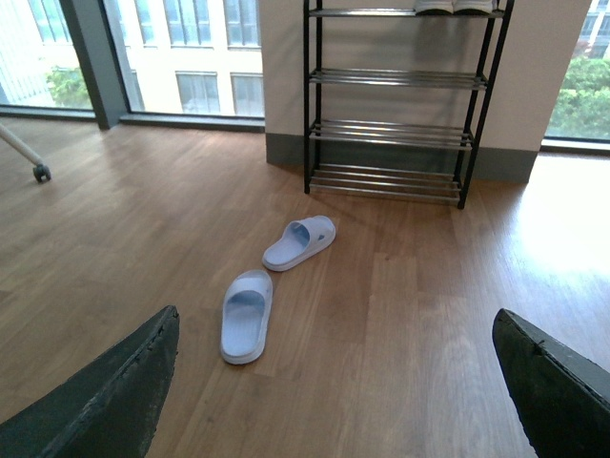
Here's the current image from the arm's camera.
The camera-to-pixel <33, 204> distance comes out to one hundred twenty-six centimetres.
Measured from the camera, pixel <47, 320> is eighty-three centimetres away.
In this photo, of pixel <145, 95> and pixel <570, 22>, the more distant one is pixel <145, 95>.
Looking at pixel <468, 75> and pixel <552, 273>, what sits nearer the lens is pixel <552, 273>.
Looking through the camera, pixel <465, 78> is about one hundred fifteen centimetres away.
